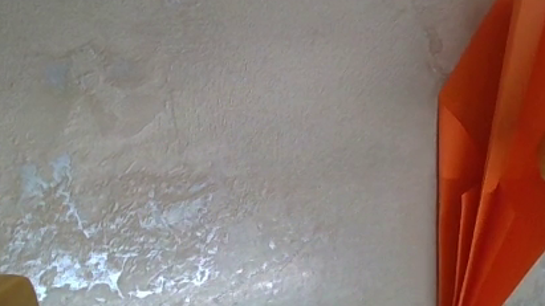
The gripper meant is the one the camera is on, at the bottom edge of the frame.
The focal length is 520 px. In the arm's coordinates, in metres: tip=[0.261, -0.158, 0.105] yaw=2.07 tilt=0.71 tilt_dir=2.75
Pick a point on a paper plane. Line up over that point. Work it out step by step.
Paper plane: at (509, 162)
Where the gripper would land: (136, 200)
Gap right in the picture ≈ 0.175 m
Gap up in the picture ≈ 0.002 m
Picture right, in the arm's axes = (cos(yaw), sin(yaw)) = (cos(2.07), sin(2.07)) = (-0.479, 0.878)
Picture up, in the arm's axes = (-sin(yaw), cos(yaw)) = (-0.878, -0.479)
Move = gap right × picture right + gap up × picture up = 0.175 × (-0.479, 0.878) + 0.002 × (-0.878, -0.479) = (-0.086, 0.153) m
New position = tip + move = (0.261, -0.158) + (-0.086, 0.153) = (0.175, -0.005) m
Distance to move = √((-0.086)² + 0.153²) = 0.176 m
Lined up to begin with (within 0.02 m)? 0.176 ≥ 0.02, so no
